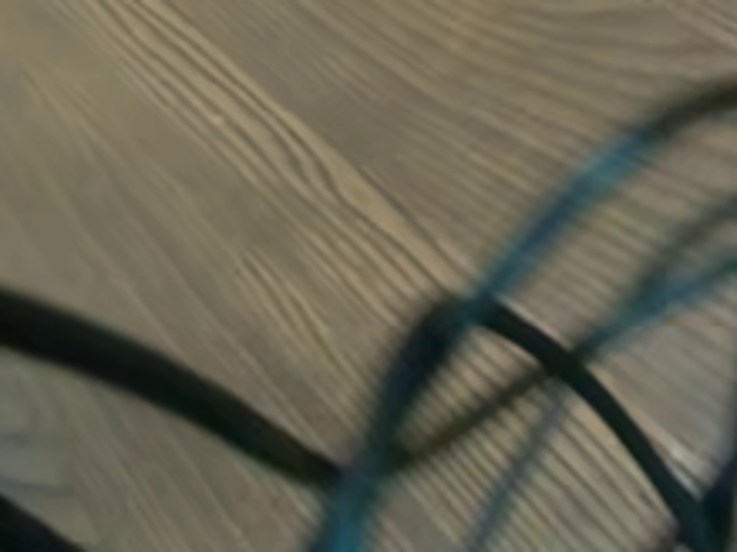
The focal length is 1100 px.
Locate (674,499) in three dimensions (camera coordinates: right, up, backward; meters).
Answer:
(0.090, -0.067, -0.341)

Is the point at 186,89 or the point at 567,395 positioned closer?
the point at 567,395

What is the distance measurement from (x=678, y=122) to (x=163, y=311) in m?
0.204

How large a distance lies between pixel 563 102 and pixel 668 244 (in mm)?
73

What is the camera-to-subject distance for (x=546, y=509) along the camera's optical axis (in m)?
0.349

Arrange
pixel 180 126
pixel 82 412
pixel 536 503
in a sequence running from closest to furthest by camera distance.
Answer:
pixel 536 503 < pixel 82 412 < pixel 180 126

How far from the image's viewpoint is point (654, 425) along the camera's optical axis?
1.161 feet

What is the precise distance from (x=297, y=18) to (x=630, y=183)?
0.173 metres

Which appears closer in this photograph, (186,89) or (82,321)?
(82,321)

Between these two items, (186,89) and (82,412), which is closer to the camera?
(82,412)

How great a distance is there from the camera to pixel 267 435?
0.389 meters

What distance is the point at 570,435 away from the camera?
1.179 feet

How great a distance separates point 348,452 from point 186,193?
142mm

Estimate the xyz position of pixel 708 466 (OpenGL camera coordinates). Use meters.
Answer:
(0.101, -0.057, -0.344)

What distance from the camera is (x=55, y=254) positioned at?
459 mm

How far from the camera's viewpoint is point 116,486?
0.395 meters

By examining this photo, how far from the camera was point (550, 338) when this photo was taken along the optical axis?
1.242 ft

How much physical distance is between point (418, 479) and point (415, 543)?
2.2 centimetres

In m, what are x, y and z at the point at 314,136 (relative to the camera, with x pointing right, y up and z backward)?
(-0.023, 0.057, -0.451)

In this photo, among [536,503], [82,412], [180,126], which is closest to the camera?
[536,503]

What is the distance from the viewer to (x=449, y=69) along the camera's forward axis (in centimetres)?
44.9

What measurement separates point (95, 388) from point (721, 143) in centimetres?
24.7

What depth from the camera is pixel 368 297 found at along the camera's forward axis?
0.405m
